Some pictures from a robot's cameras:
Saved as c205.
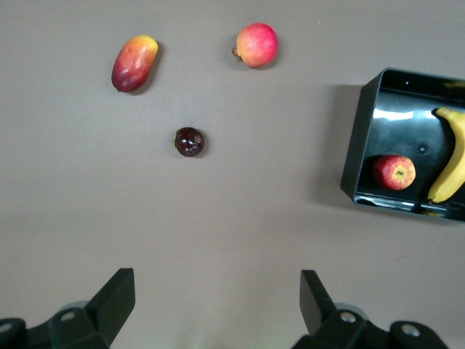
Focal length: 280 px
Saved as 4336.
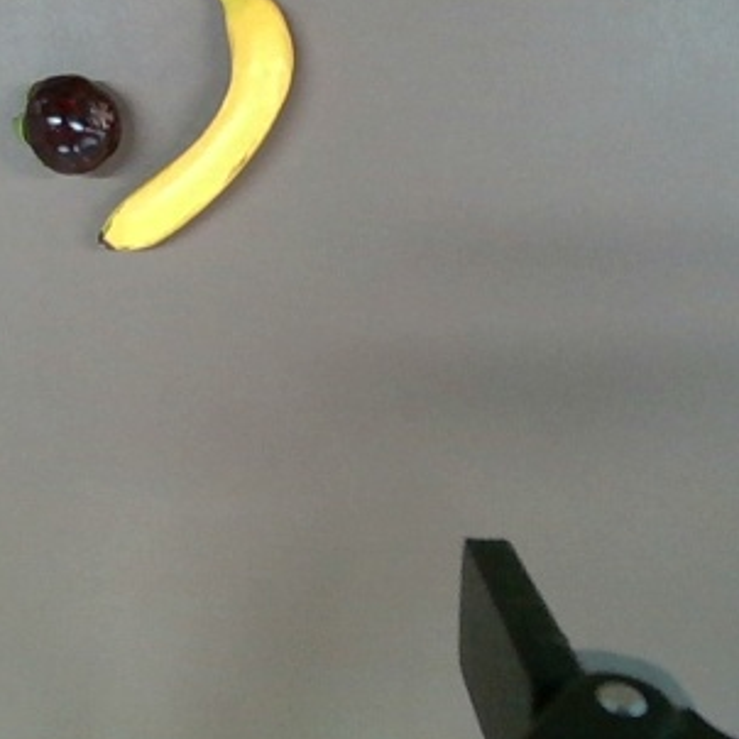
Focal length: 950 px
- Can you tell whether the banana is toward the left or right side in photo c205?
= right
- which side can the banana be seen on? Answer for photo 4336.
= left
